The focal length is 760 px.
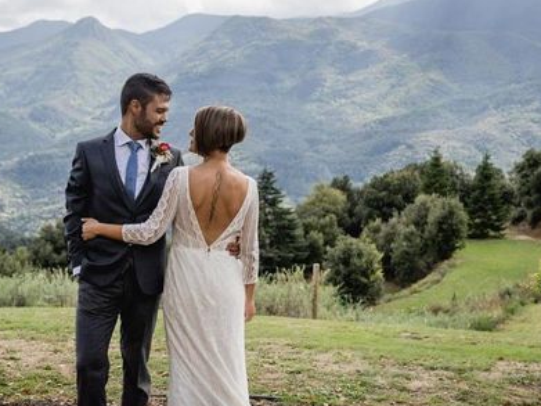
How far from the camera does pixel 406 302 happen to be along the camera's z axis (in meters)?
47.1

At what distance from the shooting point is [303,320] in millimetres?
16459

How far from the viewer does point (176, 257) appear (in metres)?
5.66

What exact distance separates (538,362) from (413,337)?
3.15 metres

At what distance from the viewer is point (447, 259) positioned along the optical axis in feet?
215

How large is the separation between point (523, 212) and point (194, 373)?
76.0m

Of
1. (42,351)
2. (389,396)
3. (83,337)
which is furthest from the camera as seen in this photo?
(42,351)

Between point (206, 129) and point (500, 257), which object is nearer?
point (206, 129)

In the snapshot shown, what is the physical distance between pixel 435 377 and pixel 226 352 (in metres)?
4.98

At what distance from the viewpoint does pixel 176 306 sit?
18.5 ft

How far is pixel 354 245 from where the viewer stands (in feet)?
175

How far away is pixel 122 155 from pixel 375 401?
179 inches

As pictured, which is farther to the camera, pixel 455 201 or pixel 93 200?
pixel 455 201

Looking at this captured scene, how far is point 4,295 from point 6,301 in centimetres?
16

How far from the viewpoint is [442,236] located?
65838 mm

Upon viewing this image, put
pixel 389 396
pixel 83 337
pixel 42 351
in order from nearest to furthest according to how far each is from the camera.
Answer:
pixel 83 337 < pixel 389 396 < pixel 42 351

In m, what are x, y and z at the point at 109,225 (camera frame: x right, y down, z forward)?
(-1.14, 0.16, 5.33)

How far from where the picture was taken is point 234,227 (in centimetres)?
568

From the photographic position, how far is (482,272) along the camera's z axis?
55.2m

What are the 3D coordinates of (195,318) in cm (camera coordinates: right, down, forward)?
(-56, 86, 565)

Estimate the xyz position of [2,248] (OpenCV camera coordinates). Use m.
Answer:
(-26.90, 4.58, 75.07)

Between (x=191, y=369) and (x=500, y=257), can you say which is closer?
(x=191, y=369)

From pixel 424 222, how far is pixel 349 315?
51.8 metres
